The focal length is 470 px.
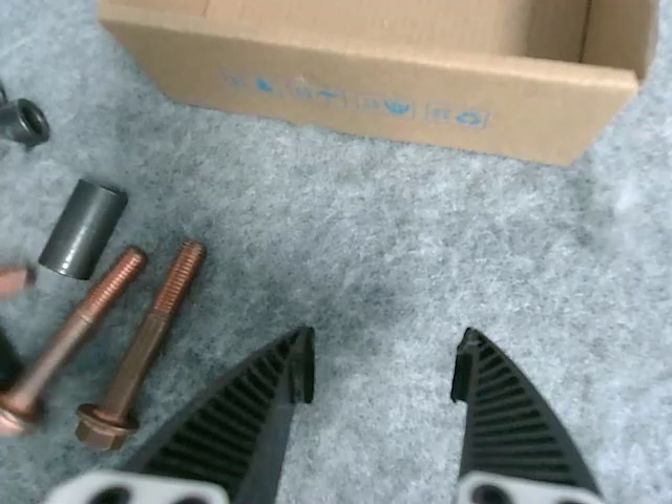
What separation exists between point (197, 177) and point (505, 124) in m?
0.111

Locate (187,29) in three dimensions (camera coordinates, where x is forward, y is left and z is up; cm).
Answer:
(13.4, 4.5, 6.3)

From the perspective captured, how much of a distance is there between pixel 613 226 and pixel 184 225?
15.1 cm

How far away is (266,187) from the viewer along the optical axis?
0.176 m

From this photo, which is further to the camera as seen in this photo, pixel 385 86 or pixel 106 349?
pixel 106 349

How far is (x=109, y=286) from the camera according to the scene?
168mm

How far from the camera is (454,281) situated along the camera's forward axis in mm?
162

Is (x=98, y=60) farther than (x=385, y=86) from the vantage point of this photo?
Yes

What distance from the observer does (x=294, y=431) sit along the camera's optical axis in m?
0.158

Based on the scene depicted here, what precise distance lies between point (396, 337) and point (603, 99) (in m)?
0.092

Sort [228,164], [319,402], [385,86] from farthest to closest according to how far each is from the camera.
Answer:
1. [228,164]
2. [319,402]
3. [385,86]

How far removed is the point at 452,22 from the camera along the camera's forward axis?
0.591ft

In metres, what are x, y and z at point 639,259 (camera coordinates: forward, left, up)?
(0.158, -0.097, -0.002)

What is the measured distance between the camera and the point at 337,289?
0.166 m

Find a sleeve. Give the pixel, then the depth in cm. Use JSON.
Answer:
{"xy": [85, 230], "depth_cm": 17.4}

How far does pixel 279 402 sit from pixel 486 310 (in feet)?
0.274

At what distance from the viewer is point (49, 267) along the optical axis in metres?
0.170

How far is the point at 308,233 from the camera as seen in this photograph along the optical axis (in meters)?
0.171
